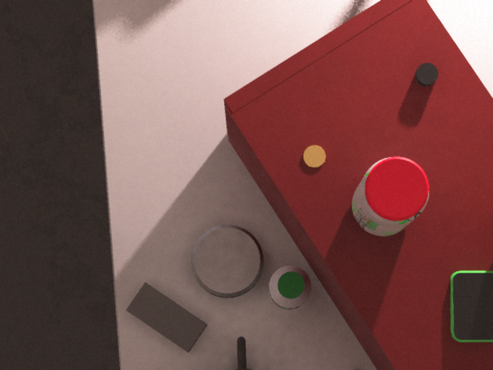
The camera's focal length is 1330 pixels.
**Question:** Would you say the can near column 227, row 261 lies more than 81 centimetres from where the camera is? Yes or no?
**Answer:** Yes.

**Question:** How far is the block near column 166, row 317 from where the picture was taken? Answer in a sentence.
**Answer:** The distance between the lens and the block near column 166, row 317 is 155 centimetres.

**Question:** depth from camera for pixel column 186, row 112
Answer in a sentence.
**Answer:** Seen from the camera, pixel column 186, row 112 lies at a depth of 161 centimetres.

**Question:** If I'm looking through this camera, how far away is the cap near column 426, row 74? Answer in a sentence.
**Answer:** The distance between the lens and the cap near column 426, row 74 is 139 centimetres.

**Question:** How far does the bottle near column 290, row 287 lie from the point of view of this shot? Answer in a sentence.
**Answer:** The camera is separated from the bottle near column 290, row 287 by 148 centimetres.

